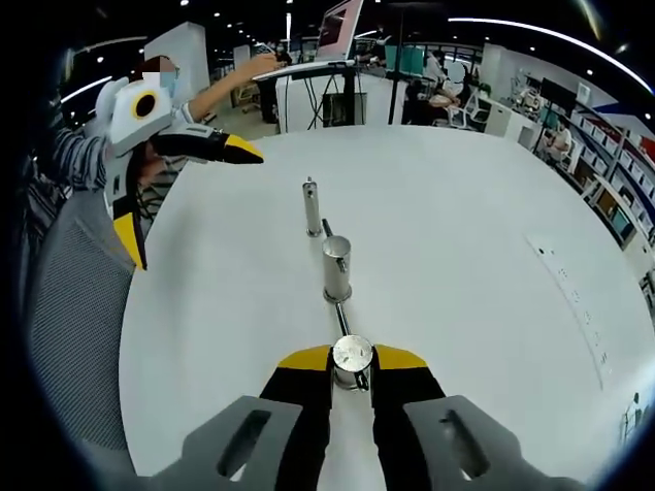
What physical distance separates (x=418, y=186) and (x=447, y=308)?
203mm

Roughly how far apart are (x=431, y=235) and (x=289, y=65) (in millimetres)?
513

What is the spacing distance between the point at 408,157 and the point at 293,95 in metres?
1.75

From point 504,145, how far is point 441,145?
1.205 feet

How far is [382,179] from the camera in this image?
1.047 ft

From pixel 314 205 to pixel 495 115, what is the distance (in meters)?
3.45

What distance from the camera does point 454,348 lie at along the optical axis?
151 mm

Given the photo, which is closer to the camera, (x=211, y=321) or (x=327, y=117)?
(x=211, y=321)

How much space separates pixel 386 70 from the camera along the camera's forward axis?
1.27 metres

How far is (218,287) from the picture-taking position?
0.20m

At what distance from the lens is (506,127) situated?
1842mm

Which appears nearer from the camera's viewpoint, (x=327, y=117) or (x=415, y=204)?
(x=415, y=204)

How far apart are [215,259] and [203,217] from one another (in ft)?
0.30

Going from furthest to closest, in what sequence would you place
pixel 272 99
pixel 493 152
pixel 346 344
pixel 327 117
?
pixel 272 99
pixel 327 117
pixel 493 152
pixel 346 344

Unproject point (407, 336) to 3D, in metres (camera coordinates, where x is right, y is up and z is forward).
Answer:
(0.067, -0.077, 0.164)

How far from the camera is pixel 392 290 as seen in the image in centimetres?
19.4

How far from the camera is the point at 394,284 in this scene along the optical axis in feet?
0.65

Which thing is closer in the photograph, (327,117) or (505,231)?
(505,231)

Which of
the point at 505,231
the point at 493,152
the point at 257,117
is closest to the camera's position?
the point at 505,231

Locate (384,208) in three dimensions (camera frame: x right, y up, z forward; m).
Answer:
(0.073, 0.048, 0.272)

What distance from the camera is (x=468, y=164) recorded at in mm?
372

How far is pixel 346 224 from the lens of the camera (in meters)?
0.26

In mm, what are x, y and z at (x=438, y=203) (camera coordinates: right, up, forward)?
(158, 61, 279)
